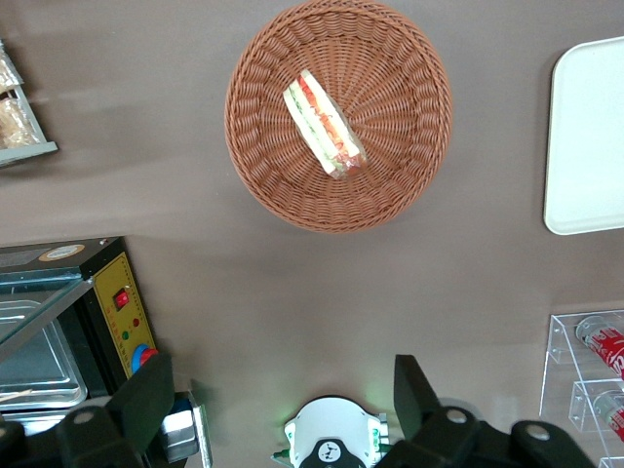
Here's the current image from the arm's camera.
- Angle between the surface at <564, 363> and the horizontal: 1°
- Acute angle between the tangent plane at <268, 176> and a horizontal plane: 56°
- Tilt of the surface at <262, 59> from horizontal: 62°
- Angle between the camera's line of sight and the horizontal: 69°
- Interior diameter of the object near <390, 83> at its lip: 0.275 metres
